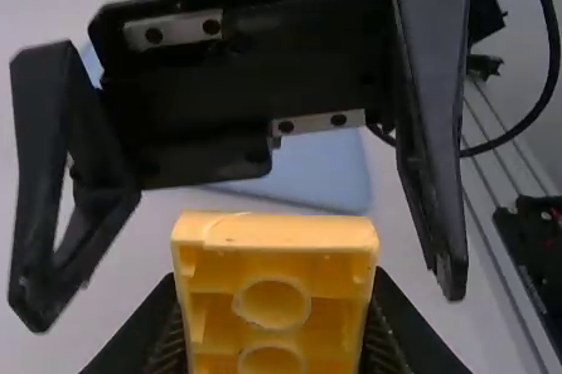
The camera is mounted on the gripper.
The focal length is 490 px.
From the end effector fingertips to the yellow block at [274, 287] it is 20 mm.
